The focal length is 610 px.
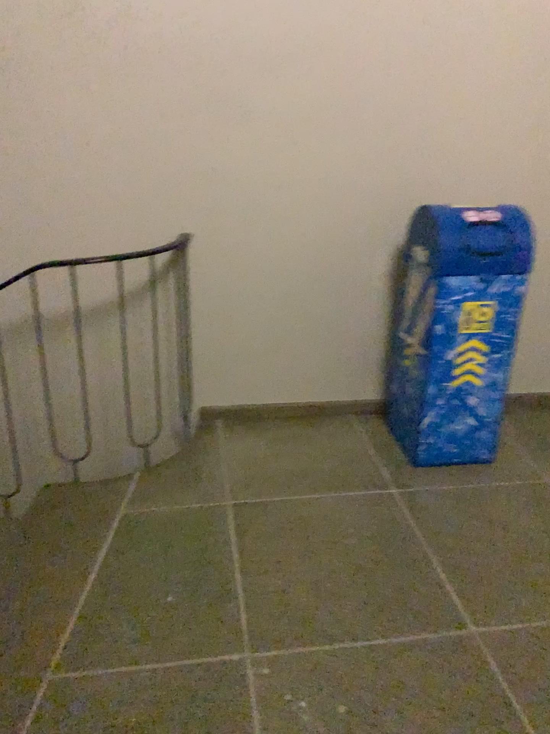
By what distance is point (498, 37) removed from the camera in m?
2.58

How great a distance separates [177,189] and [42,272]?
2.23 feet

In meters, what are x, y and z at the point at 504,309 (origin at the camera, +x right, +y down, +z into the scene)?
(0.88, -0.19, 2.31)

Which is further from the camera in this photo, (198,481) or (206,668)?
(198,481)

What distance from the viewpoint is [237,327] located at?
2.87 metres

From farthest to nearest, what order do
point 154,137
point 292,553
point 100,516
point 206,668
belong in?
point 154,137 → point 100,516 → point 292,553 → point 206,668

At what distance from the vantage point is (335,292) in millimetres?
2861

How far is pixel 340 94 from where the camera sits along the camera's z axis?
255 cm

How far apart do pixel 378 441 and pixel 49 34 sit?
2.18m

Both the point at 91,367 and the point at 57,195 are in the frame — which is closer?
the point at 57,195

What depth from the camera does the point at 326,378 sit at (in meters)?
3.00

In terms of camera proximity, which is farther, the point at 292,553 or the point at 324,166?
the point at 324,166

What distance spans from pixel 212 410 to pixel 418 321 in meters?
1.13

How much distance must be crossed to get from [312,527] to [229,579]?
1.30 ft

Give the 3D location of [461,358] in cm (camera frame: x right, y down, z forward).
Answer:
(78, 0, 253)

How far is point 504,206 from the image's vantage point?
2.56m

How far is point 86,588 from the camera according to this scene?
193cm

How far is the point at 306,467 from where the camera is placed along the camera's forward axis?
262cm

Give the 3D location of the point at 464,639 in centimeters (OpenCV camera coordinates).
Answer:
(55, 81, 177)

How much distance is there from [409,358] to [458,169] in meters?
0.90

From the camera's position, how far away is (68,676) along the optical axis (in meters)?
1.62

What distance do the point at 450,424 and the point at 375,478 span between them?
40 cm

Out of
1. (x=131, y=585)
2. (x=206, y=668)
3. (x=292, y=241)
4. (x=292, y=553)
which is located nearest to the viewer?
(x=206, y=668)
